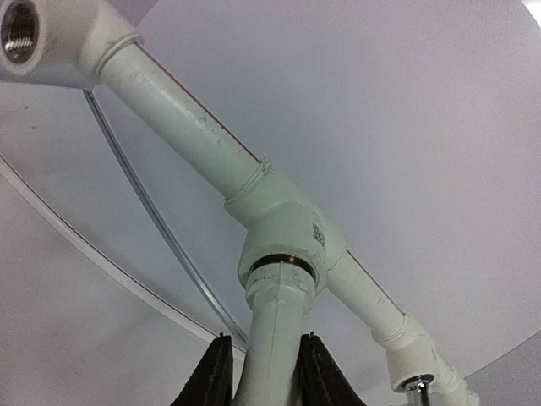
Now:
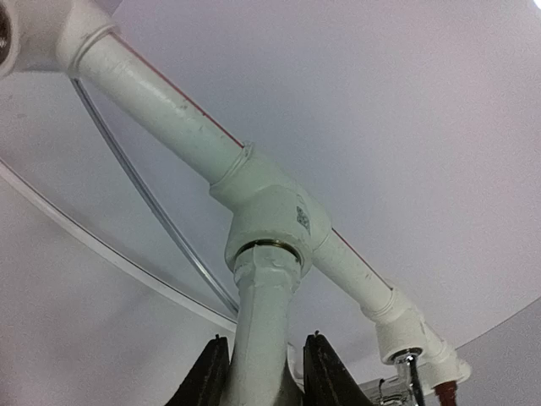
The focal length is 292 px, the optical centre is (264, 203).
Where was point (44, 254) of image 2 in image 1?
[49, 266]
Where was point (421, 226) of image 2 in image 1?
[430, 255]
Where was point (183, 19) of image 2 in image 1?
[200, 42]
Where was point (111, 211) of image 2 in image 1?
[118, 228]
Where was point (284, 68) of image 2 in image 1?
[298, 95]
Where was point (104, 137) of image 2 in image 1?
[115, 154]
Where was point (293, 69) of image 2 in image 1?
[307, 96]
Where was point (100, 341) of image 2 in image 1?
[100, 358]
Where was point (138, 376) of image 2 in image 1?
[137, 396]
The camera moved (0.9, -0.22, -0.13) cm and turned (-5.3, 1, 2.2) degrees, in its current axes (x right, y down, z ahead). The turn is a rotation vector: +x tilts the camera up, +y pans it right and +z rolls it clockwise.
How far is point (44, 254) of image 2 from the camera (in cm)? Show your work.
Match in image 1: (49, 266)
Lens distortion: too large to triangulate
Depth ≈ 37.0 cm
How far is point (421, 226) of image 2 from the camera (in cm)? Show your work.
Match in image 1: (430, 255)
Lens distortion: too large to triangulate
Depth ≈ 49.7 cm
